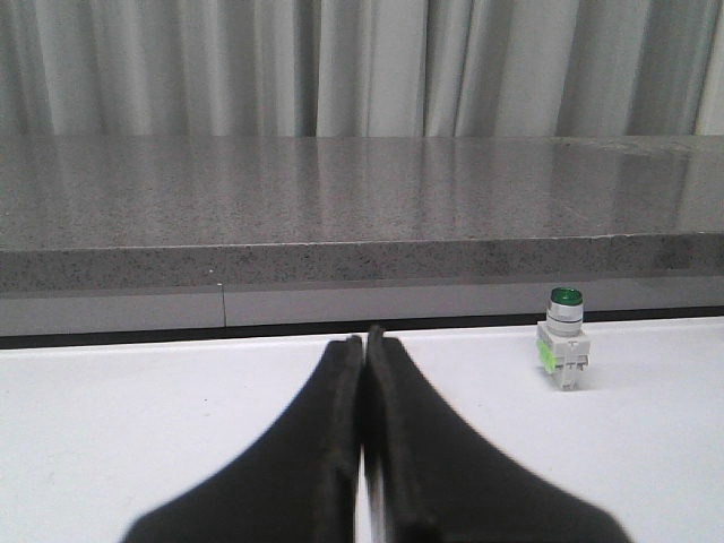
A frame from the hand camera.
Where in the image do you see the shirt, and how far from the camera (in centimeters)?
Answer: I can't spot any shirt.
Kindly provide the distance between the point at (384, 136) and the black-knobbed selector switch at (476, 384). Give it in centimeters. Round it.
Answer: I can't answer that: there isn't a black-knobbed selector switch in the photo.
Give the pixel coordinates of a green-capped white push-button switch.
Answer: (563, 354)
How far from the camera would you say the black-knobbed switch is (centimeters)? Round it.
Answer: There isn't a black-knobbed switch in this view.
